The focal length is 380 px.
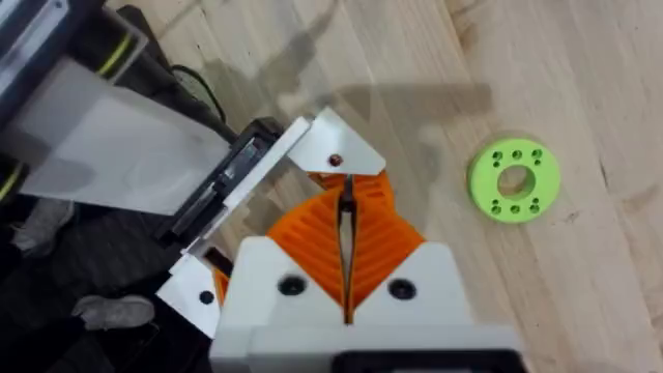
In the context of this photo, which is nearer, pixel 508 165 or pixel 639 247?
pixel 508 165

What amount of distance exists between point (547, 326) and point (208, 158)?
42.7 centimetres

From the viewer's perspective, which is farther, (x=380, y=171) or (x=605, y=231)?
(x=605, y=231)

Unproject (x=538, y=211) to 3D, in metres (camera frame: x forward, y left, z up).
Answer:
(0.391, -0.209, -0.032)

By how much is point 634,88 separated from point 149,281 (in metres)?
1.625

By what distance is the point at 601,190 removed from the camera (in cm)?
40.0

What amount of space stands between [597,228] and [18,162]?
1.593 ft

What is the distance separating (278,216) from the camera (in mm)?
440

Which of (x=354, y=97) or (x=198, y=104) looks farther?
(x=354, y=97)

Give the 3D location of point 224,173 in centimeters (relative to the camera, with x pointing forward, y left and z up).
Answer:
(22.8, 6.7, 0.5)

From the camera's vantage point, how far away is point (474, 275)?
0.432 metres

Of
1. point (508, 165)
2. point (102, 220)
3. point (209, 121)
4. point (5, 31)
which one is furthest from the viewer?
point (102, 220)

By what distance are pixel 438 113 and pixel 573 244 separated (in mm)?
208

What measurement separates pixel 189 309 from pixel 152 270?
4.667 feet

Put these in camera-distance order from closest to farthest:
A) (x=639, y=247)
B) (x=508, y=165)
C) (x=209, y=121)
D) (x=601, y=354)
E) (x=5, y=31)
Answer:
(x=5, y=31) < (x=209, y=121) < (x=508, y=165) < (x=639, y=247) < (x=601, y=354)

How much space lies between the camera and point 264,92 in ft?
1.338

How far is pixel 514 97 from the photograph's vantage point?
38.7 cm

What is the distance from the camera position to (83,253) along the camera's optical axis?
1.518 metres

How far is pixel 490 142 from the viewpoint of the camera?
15.71 inches

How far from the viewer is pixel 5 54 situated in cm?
11.2

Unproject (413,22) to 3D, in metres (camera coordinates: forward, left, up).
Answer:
(0.379, -0.078, 0.159)

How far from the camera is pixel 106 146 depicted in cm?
16.7
